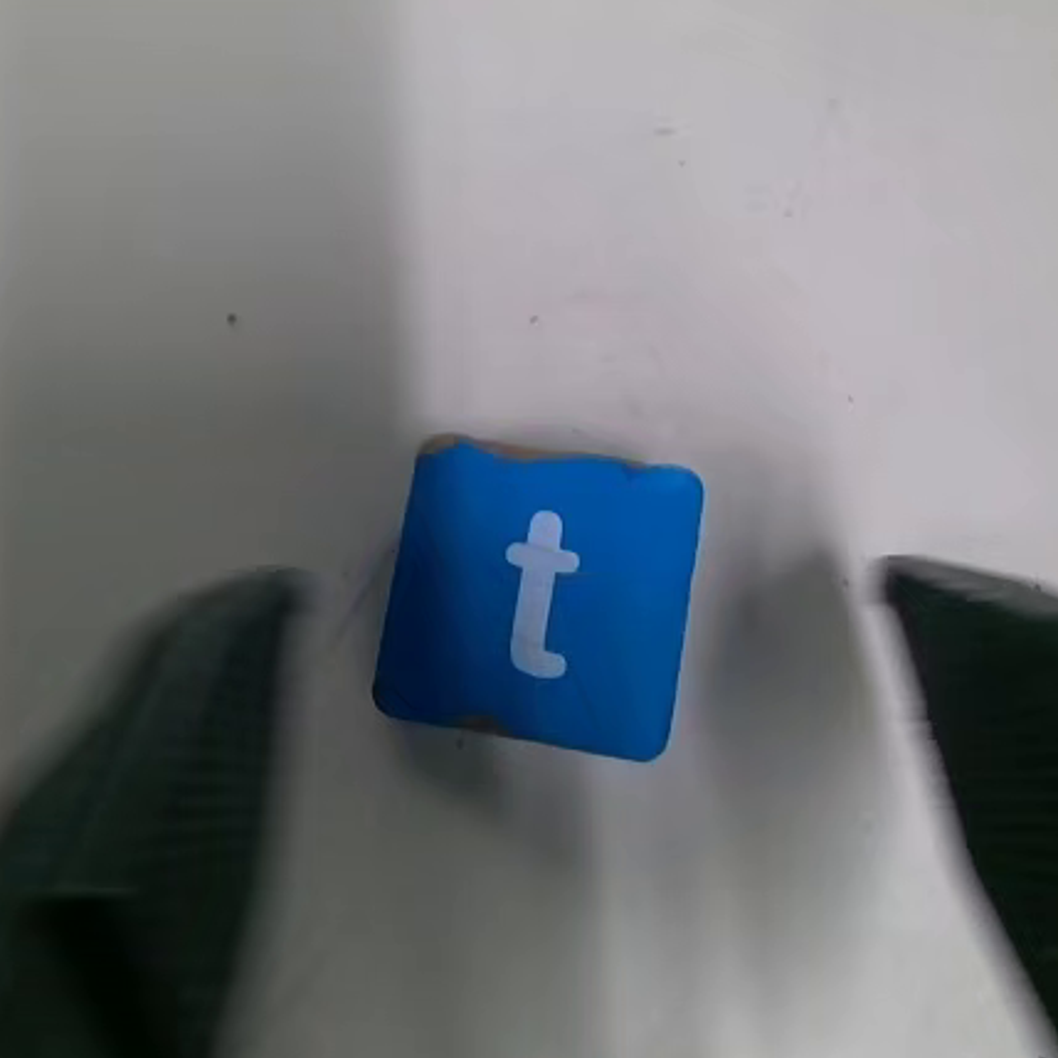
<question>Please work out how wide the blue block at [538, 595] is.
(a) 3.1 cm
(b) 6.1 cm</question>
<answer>a</answer>
